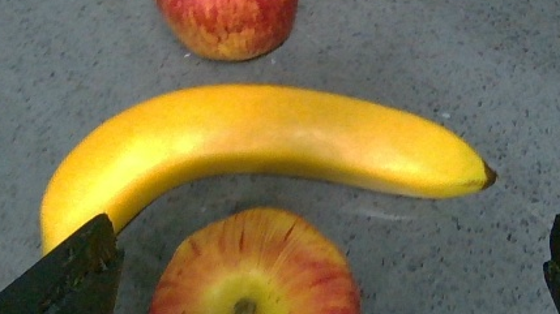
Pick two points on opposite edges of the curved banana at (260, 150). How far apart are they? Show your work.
Physical span ≈ 16.1 cm
Opposite edges: (51, 179), (439, 126)
Span in the image = √((439 − 51)² + (179 − 126)²) = 392 px
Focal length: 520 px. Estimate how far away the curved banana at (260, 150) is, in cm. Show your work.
Depth = focal length × physical span / span in the image = 520 × 16.1 / 392 = 21.4 cm
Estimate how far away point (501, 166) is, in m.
0.24
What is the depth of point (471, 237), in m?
0.23
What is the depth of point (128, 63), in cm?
26.8
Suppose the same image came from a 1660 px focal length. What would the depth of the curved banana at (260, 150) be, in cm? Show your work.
Depth = focal length × physical span / span in the image = 1660 × 16.1 / 392 = 68.2 cm
